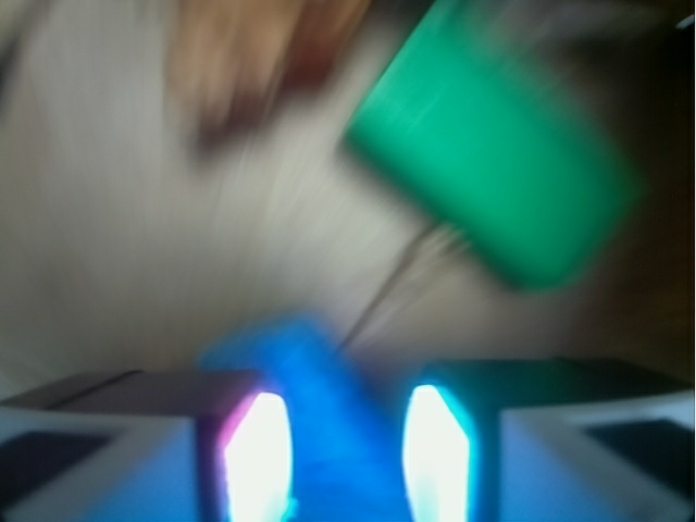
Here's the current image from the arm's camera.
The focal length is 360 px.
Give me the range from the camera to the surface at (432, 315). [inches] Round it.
Roughly 4 inches.

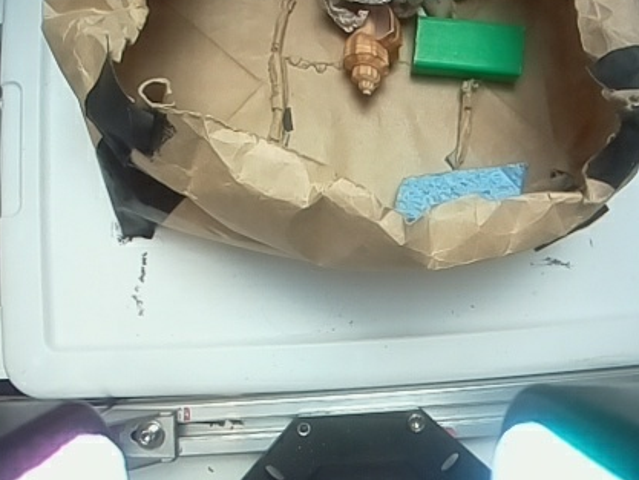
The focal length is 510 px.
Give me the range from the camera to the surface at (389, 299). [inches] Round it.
Roughly 12 inches.

